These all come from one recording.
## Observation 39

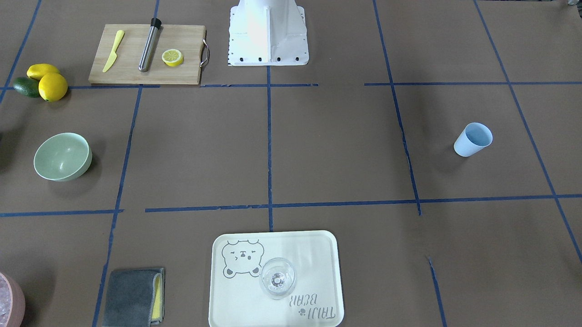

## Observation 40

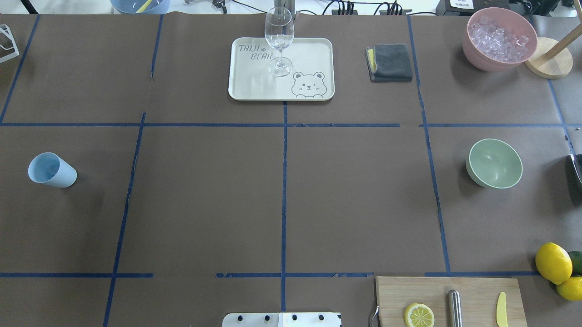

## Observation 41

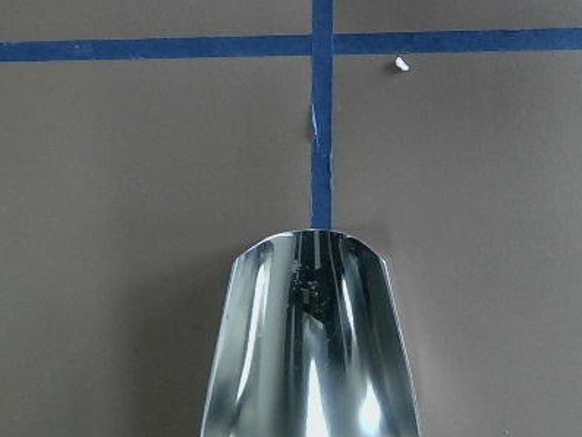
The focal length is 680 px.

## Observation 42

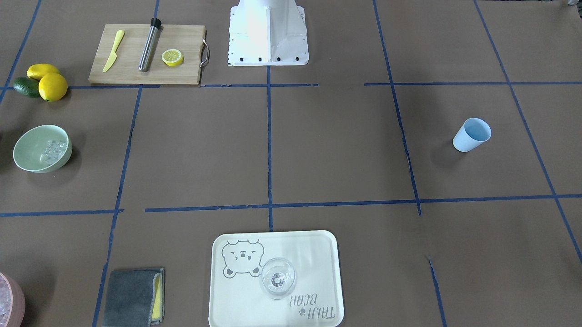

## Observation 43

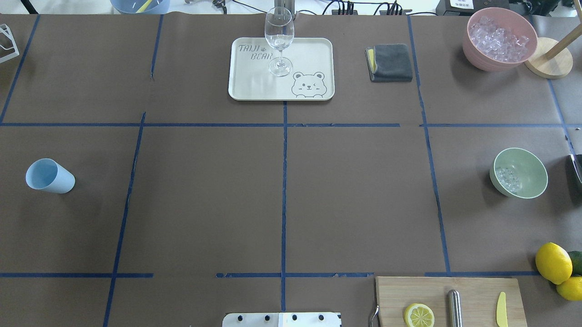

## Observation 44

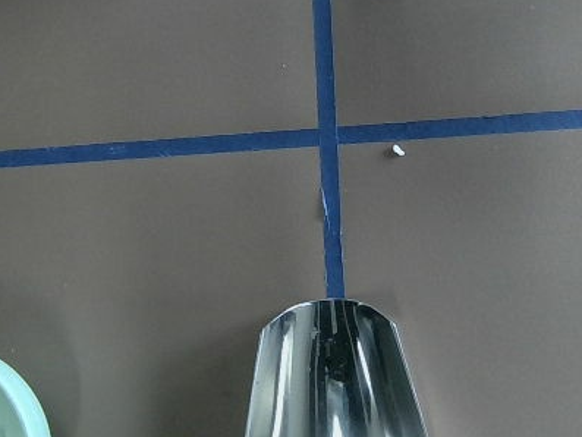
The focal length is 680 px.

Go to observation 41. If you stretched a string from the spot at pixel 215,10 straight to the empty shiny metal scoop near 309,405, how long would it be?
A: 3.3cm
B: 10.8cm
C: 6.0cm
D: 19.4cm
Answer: D
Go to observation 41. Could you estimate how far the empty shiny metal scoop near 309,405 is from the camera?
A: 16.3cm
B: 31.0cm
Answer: B
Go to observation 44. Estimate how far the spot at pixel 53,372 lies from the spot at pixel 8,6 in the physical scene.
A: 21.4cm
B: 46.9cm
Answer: A
